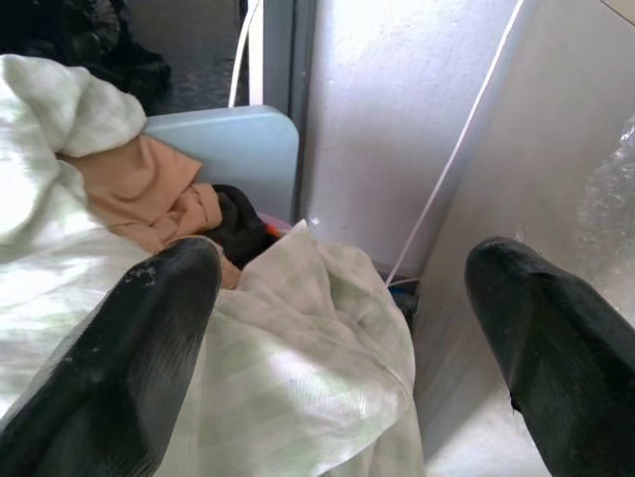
As the crow flies, the pale green checked cloth at (298, 378) to the spot at (517, 262) is 92 mm.
The nearer to the camera, of the pale green checked cloth at (298, 378) and the spot at (620, 316), is the spot at (620, 316).
In this image, the depth of the spot at (268, 26) is roughly 650 mm.
The vector from the spot at (598, 321) to the spot at (268, 26) has a length of 697 mm.
In this image, the depth of the spot at (598, 321) is roughly 64 mm.
The spot at (517, 262) lies at roughly 84 mm from the camera.
Looking through the camera, the spot at (340, 126) is about 793 mm away.
